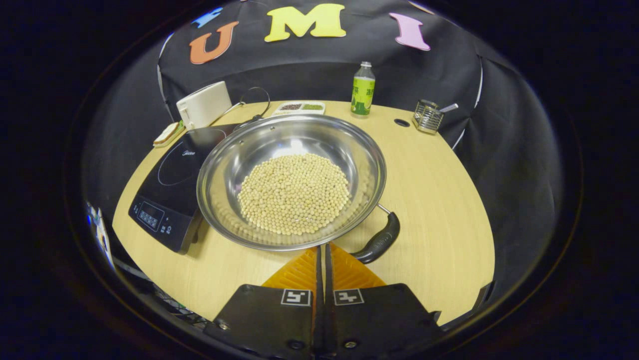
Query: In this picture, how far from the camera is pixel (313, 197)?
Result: 23.4 centimeters.
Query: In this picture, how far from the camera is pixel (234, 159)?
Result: 24.6 centimeters.
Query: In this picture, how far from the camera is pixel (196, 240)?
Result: 19.1 centimeters.
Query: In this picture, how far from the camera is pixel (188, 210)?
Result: 17.7 centimeters.
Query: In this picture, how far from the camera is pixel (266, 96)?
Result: 64.5 centimeters.
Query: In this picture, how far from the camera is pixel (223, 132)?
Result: 31.8 centimeters.
